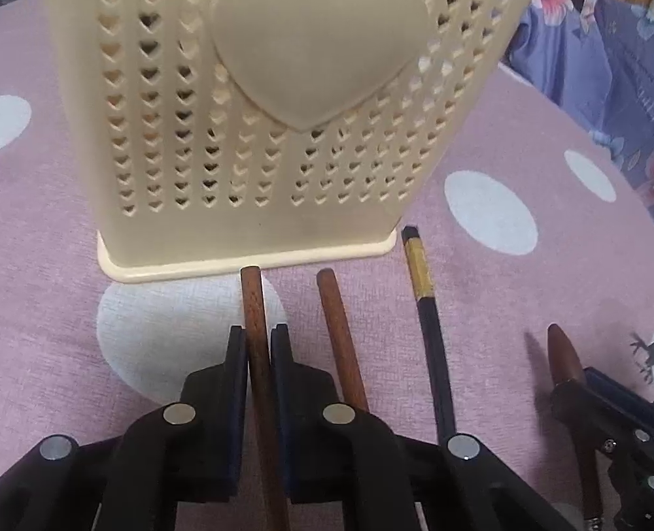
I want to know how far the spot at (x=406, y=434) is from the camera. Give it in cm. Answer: Roughly 13.7 cm.
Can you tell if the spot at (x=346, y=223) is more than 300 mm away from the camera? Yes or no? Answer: No.
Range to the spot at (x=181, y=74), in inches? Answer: Roughly 3.3 in.
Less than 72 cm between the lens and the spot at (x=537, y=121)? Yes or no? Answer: Yes.
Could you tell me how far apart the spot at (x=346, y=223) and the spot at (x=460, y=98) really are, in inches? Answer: Roughly 2.6 in.
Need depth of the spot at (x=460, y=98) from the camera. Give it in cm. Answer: Roughly 11.8 cm.
